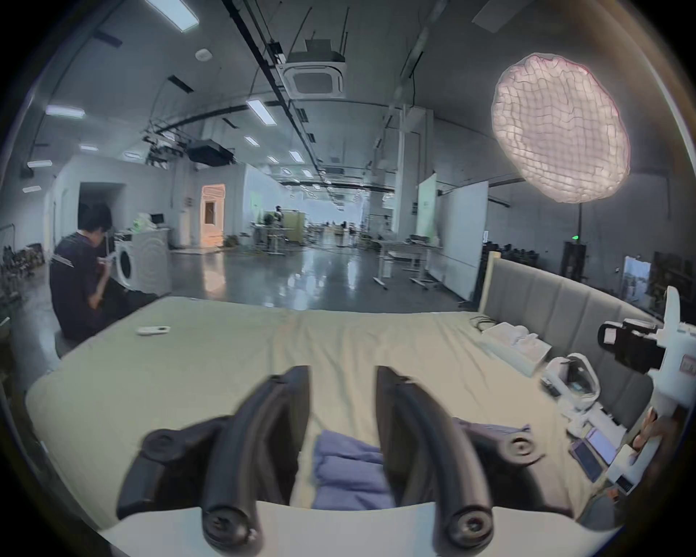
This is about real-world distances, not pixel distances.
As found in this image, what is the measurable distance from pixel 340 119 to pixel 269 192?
11.836 feet

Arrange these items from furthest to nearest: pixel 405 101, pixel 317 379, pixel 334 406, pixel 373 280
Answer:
pixel 405 101 > pixel 373 280 > pixel 317 379 > pixel 334 406

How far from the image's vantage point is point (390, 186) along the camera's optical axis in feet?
23.55

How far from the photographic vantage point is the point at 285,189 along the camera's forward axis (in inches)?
271.64

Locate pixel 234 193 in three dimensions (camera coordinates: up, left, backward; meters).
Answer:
(3.017, 3.952, -6.085)

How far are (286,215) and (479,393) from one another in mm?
7210

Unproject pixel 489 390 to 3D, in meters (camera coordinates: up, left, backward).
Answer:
(-0.344, -0.440, -0.483)

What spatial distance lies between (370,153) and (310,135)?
2.36 meters

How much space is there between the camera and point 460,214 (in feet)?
9.94

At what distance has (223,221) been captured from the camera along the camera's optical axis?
6216 millimetres

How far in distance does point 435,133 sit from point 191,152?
7.97 m

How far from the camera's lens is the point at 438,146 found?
17.922ft

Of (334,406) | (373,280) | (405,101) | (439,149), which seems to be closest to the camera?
(334,406)

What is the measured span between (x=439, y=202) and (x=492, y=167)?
15.525 ft

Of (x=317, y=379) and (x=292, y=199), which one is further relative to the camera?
(x=292, y=199)

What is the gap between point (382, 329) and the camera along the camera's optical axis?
0.88 m

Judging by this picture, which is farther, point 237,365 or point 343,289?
point 343,289

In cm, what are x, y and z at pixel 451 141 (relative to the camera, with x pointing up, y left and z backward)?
(474.6, -353.0, -545.3)

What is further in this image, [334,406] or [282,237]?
[282,237]

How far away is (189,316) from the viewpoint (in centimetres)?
77.9

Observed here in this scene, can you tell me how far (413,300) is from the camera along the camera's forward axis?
2.79 m

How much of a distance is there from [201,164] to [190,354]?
834.7 cm

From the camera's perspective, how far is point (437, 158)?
5.58 metres
